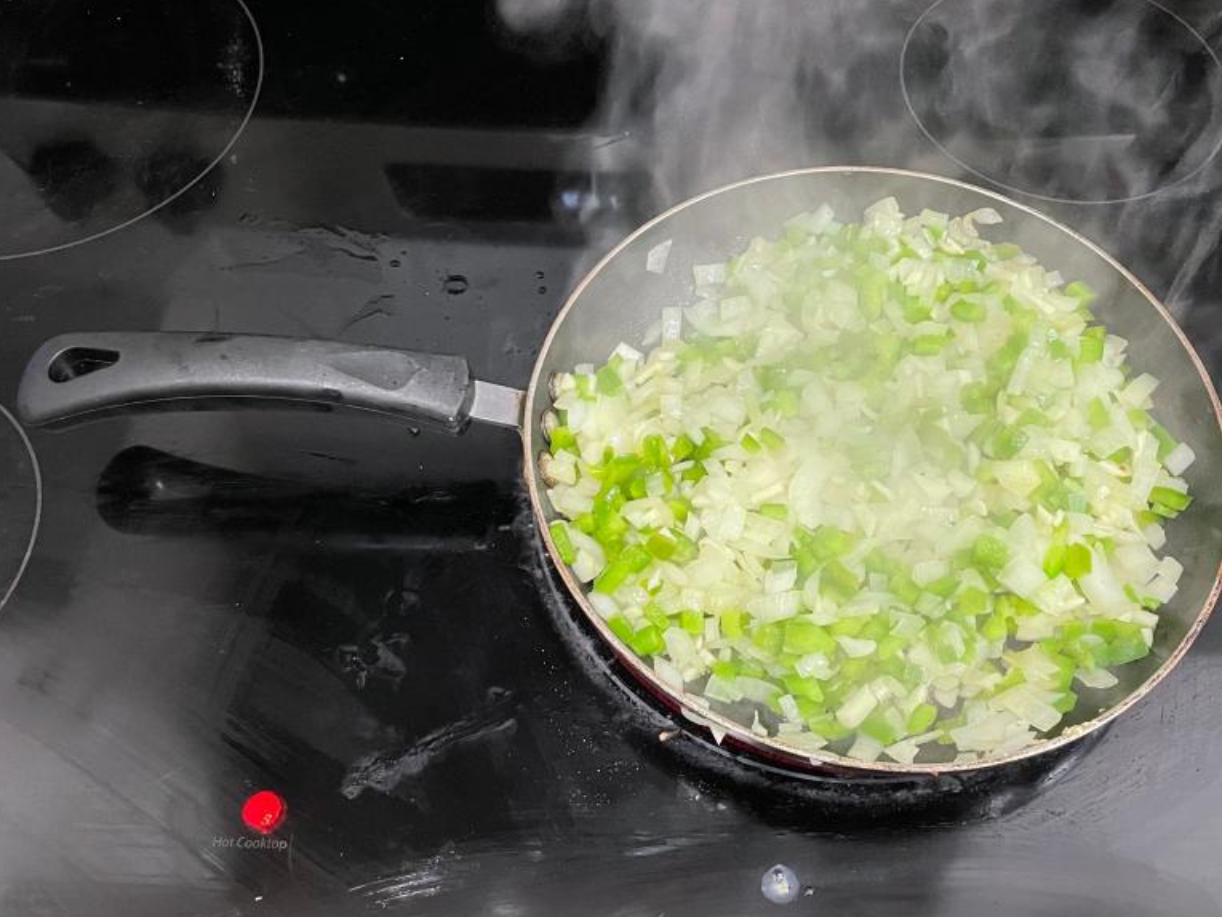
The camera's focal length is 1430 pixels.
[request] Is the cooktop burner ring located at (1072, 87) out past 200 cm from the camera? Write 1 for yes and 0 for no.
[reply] 0
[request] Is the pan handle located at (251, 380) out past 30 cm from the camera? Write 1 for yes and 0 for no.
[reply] 1
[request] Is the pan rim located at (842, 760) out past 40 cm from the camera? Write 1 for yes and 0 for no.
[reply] 1
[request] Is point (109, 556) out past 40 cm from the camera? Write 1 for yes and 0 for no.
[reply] 1
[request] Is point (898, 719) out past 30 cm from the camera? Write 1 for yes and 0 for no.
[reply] 1
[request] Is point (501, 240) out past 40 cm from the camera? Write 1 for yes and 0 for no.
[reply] 1
